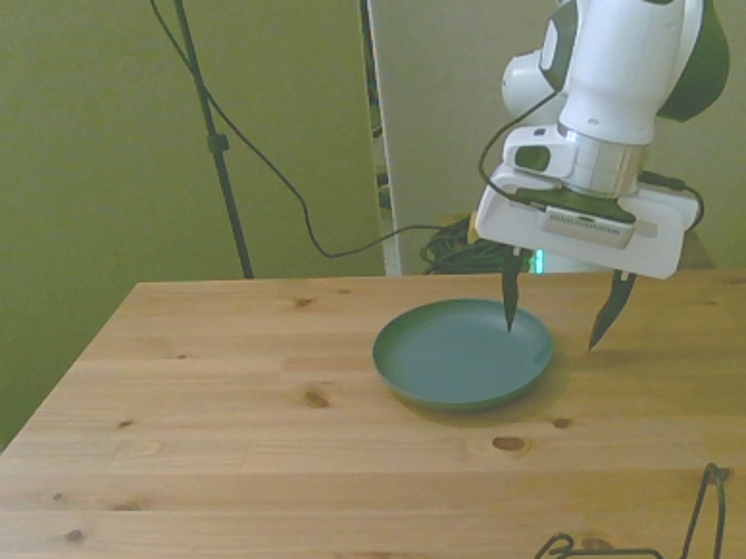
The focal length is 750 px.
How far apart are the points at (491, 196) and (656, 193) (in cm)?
15.4
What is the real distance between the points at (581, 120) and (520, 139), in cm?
6.7
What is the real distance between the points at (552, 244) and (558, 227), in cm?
1.8
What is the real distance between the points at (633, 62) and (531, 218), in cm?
16.9
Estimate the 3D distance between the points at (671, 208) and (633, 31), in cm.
16.3
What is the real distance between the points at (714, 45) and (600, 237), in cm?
20.7
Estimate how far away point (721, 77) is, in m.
0.714
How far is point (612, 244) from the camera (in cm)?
71.1
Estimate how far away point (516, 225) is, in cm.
71.7
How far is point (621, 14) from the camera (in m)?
0.597
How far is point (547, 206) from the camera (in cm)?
70.6
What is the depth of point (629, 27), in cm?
59.8
